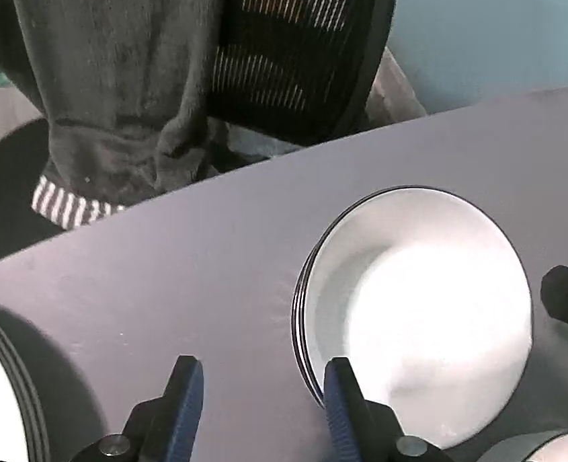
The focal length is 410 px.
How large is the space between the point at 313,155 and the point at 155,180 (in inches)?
9.04

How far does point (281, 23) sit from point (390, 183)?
140 mm

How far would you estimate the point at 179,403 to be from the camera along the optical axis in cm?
9.1

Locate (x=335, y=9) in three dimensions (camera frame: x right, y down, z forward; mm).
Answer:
(34, -140, 234)

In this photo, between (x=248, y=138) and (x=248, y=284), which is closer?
(x=248, y=284)

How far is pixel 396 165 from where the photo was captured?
0.251m

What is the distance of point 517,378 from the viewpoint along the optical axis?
5.95 inches

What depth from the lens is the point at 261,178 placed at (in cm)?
23.9

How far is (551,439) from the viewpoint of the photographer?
0.537 feet

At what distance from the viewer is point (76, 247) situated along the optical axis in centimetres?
21.7

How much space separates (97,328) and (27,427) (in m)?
0.071

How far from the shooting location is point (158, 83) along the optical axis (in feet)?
1.122

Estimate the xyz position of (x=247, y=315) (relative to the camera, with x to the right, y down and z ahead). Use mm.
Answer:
(-20, 45, 219)

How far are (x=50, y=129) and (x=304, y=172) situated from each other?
34.4 cm

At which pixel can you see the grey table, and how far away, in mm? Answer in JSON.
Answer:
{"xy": [196, 272], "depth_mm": 222}

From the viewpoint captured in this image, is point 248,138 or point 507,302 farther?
point 248,138

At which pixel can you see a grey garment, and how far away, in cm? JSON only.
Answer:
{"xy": [102, 10], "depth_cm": 27.5}

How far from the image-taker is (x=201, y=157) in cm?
41.6

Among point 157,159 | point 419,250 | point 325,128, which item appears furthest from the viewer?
point 157,159
